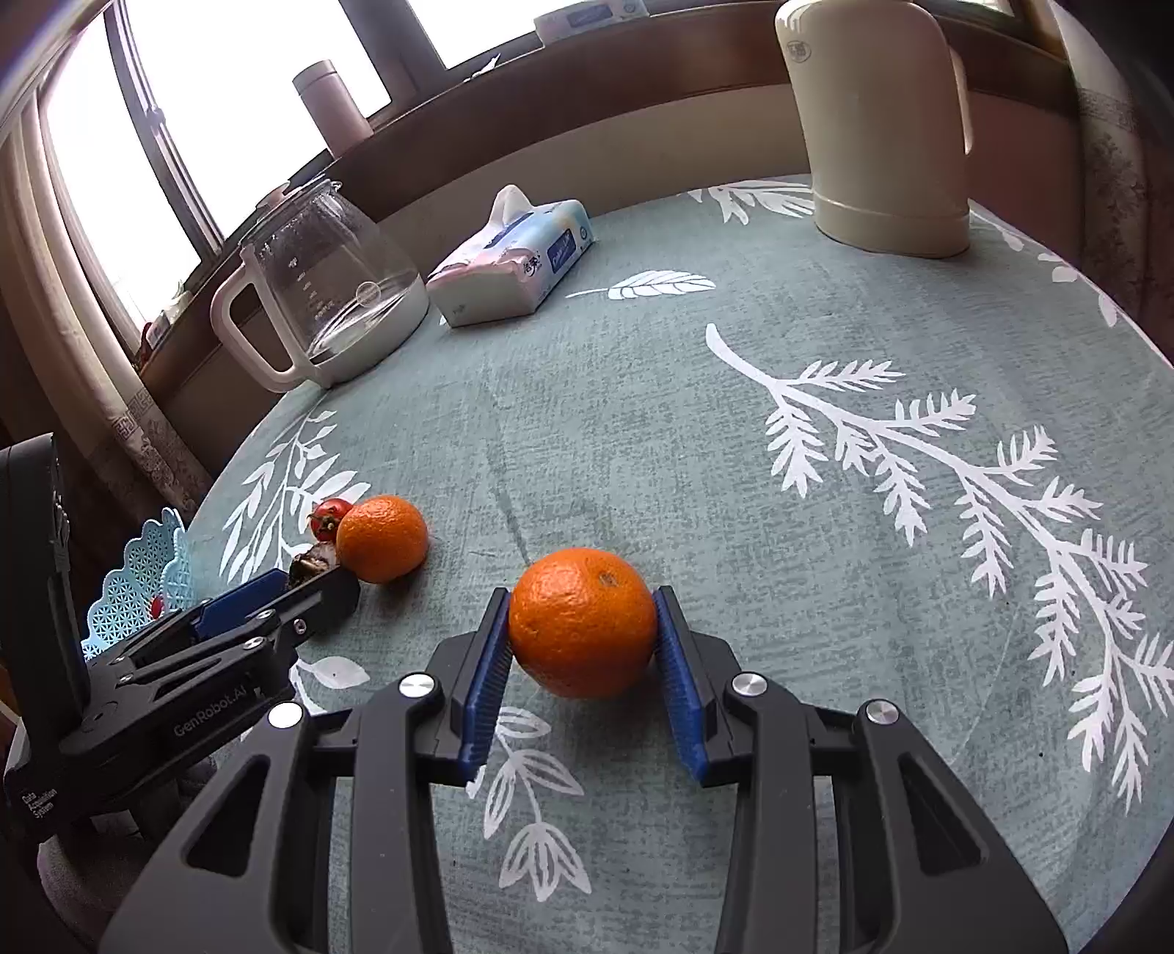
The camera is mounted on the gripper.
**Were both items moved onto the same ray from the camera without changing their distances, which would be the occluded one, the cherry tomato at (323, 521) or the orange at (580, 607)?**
The cherry tomato.

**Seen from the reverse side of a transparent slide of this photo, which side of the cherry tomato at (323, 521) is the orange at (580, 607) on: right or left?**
Left.

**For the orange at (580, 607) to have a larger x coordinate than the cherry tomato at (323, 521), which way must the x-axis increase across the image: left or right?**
Right.

